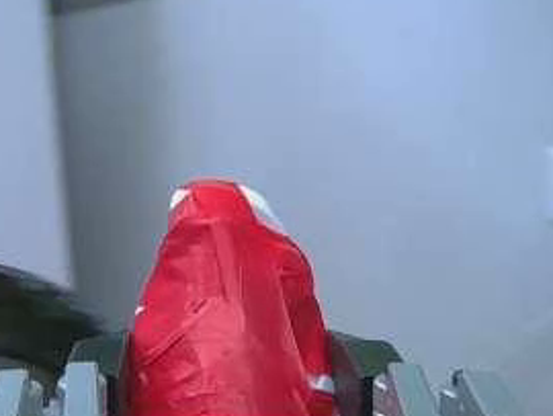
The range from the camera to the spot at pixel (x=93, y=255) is 4.4 ft.
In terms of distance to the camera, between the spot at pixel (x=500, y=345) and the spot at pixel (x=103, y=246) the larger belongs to the spot at pixel (x=103, y=246).
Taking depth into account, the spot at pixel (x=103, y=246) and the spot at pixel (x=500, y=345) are 2.1 ft apart.
